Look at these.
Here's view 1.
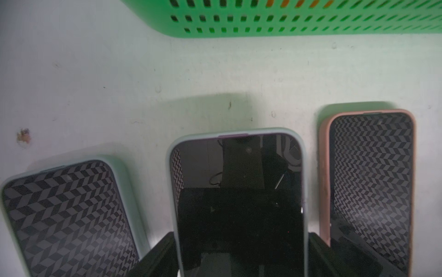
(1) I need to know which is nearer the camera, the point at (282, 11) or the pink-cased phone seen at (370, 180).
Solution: point at (282, 11)
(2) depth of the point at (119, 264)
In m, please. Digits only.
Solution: 0.112
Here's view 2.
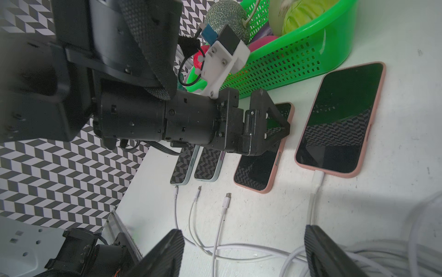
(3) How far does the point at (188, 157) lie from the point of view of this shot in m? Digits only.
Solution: 0.367
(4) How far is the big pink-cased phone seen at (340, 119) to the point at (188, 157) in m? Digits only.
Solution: 0.296
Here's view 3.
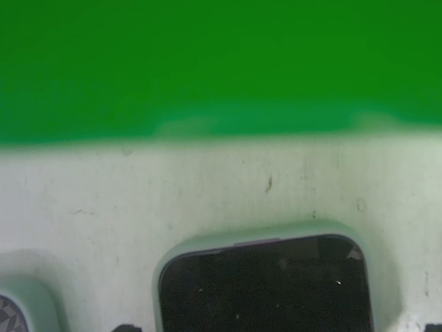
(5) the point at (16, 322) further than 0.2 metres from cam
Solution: no
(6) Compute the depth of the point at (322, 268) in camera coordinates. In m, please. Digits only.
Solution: 0.097
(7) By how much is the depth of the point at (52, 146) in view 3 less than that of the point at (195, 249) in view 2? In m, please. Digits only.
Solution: 0.133
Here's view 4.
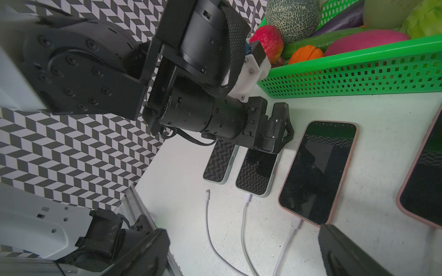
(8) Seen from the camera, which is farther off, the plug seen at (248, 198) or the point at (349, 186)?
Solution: plug seen at (248, 198)
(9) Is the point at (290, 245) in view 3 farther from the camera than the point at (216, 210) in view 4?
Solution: no
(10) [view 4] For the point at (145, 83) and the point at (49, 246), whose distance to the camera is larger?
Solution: point at (49, 246)
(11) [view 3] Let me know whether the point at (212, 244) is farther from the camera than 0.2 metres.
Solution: no
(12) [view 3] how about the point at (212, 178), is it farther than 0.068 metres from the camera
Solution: yes
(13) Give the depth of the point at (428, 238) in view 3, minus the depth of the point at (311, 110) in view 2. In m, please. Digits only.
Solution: -0.120
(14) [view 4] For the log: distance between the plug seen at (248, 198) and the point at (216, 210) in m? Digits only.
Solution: 0.072
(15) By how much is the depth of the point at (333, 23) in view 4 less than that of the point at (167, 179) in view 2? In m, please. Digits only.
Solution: 0.100
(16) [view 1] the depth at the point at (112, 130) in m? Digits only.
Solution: 0.111
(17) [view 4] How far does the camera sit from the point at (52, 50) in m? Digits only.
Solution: 0.110
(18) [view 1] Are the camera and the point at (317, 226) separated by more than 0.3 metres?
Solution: no
